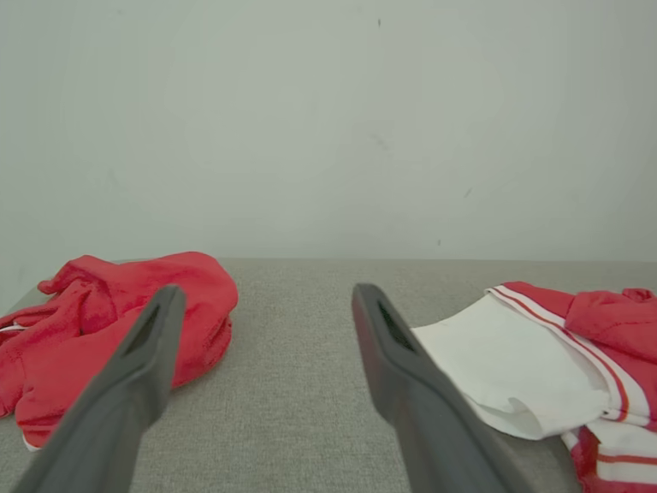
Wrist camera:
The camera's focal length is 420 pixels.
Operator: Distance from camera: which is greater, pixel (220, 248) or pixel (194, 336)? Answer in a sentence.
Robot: That would be pixel (220, 248).
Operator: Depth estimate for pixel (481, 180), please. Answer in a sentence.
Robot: It's about 72 centimeters away.
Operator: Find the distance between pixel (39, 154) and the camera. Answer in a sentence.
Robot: It's about 59 centimeters away.
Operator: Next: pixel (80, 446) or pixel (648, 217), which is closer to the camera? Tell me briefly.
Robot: Pixel (80, 446).
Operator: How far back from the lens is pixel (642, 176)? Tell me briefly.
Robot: Maybe 76 centimeters.
